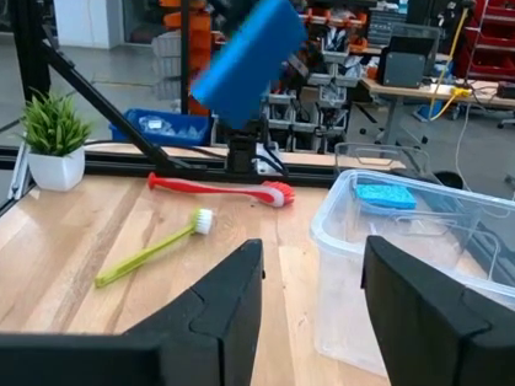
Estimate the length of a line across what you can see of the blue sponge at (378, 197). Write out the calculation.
True span ≈ 6.7 cm
Opposite edges: (358, 197), (413, 197)
Span in pixels = 413 - 358 = 55 px
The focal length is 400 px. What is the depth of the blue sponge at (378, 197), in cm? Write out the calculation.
Distance = focal length * true span / span in pixels = 400 * 6.7 / 55 = 48.7 cm
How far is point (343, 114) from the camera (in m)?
2.424
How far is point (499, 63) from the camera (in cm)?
448.8
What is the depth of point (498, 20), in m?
4.308
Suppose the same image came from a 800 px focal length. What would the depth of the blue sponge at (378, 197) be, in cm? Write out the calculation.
Distance = focal length * true span / span in pixels = 800 * 6.7 / 55 = 97.5 cm
